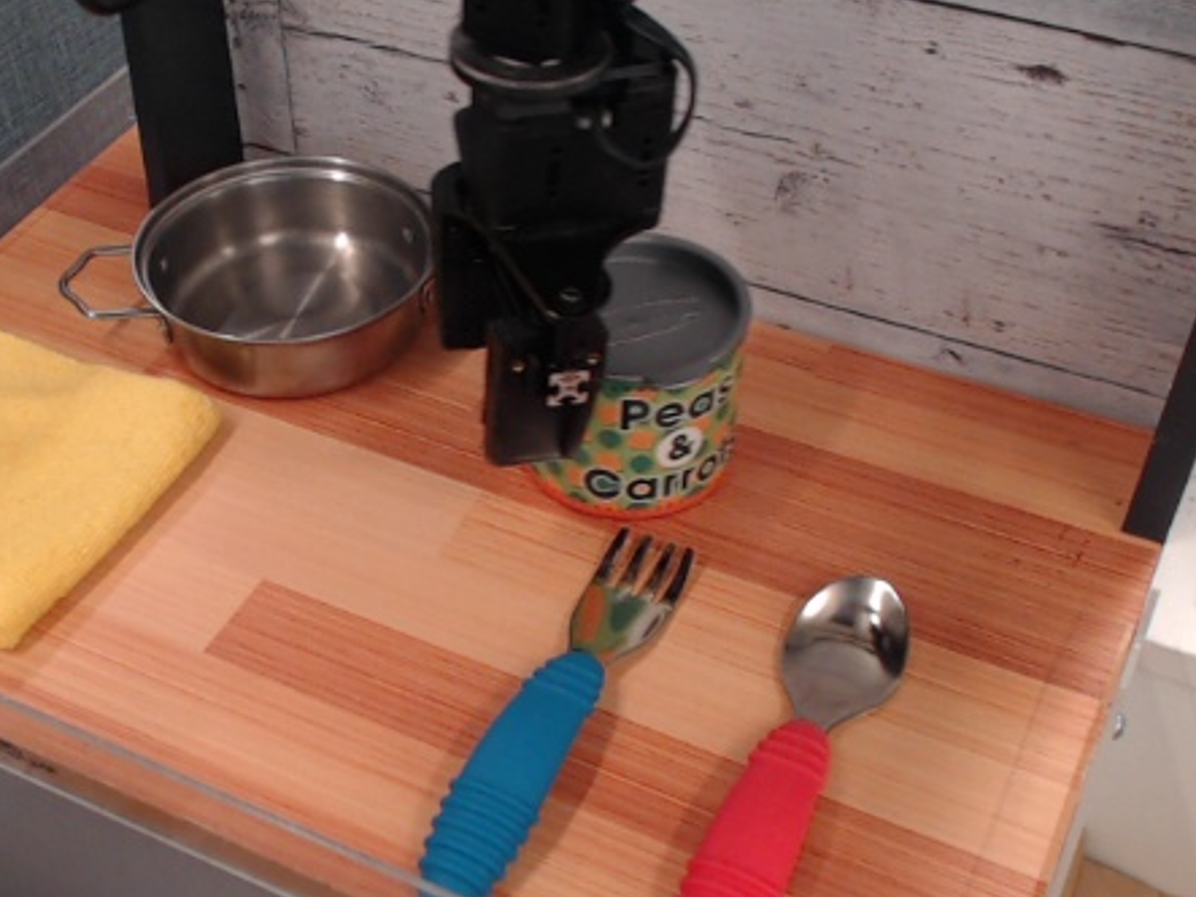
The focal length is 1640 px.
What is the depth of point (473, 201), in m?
0.428
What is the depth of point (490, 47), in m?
0.393
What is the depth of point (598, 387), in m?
0.423
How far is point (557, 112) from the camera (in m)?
0.398
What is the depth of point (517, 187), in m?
0.410
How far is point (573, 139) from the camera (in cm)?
40.4
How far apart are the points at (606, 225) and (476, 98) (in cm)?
4.6
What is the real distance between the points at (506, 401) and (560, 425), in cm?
2.6
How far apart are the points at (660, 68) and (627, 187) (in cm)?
3.3
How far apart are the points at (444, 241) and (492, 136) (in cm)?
6.7
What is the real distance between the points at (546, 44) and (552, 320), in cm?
6.6
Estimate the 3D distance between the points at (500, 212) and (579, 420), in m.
0.061
